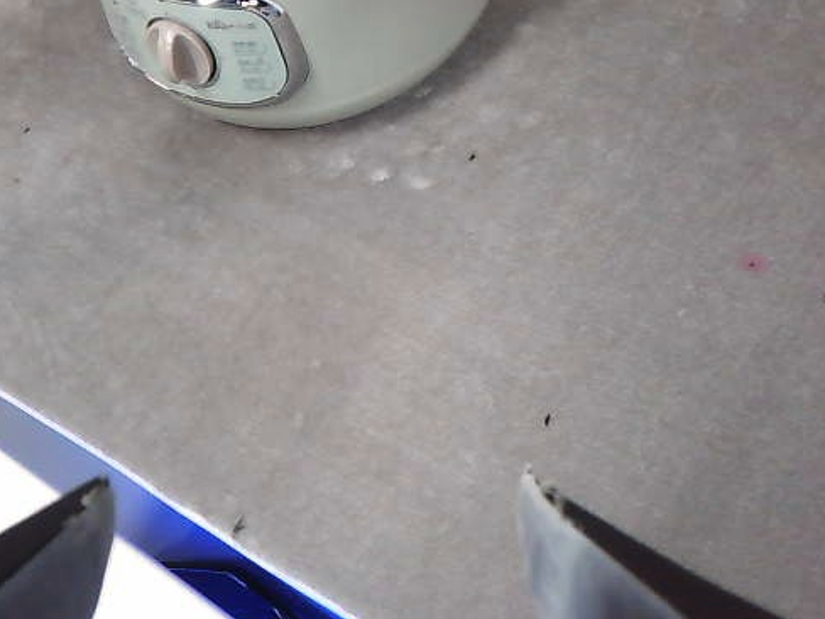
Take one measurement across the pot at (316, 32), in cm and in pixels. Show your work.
Physical span ~ 20.0 cm
Edge pixels: (114, 38), (464, 38)
Span in the image = 464 - 114 = 350 px
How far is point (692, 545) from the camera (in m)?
0.34
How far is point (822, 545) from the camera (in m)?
0.33
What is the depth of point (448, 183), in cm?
43.7
